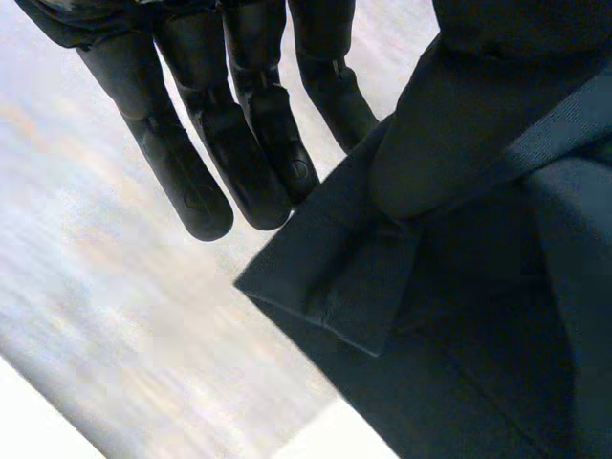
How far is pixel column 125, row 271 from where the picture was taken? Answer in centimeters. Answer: About 51.6 centimeters
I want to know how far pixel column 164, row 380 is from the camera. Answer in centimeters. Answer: About 53.2 centimeters
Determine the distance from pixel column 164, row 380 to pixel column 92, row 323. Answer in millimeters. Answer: About 128 millimeters
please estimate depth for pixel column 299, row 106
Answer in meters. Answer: About 0.539 meters
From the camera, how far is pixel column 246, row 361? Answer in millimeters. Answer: About 548 millimeters
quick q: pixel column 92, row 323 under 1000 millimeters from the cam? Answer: Yes
